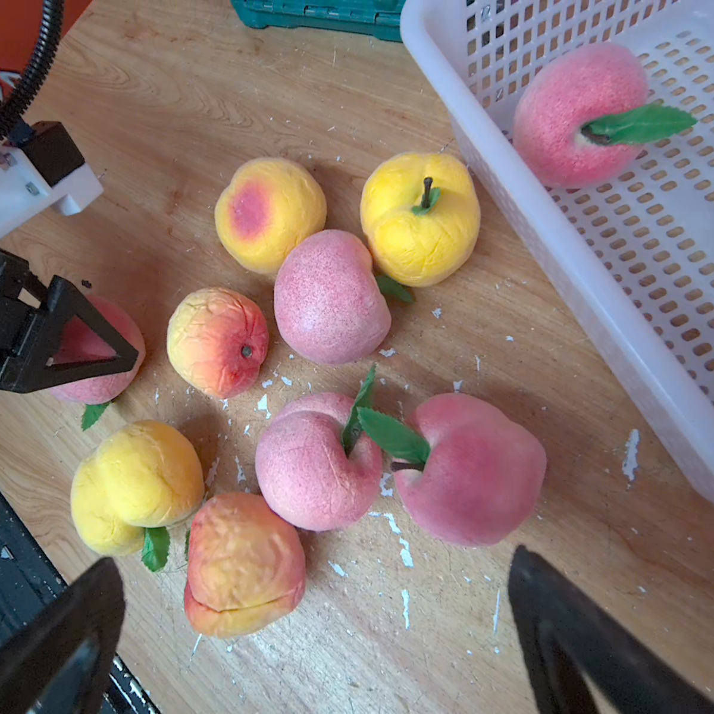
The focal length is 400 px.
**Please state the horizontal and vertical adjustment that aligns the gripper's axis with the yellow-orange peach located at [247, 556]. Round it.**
It's 4 centimeters left and 10 centimeters down in the gripper's frame.

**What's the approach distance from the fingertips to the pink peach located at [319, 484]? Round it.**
9 centimeters in the pointing direction.

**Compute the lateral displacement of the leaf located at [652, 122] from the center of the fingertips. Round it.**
Best guess: 18 centimeters right.

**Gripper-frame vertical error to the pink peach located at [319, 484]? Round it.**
For the arm to point straight at the pink peach located at [319, 484], its up/down shift in the gripper's own frame is 6 centimeters down.

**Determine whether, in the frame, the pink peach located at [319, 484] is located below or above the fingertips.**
The pink peach located at [319, 484] appears above the fingertips in the frame.

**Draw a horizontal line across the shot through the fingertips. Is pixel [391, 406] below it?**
No.

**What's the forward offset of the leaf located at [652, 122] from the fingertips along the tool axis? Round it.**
Approx. 18 centimeters.

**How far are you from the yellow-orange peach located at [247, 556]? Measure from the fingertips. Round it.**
14 centimeters in a straight line.

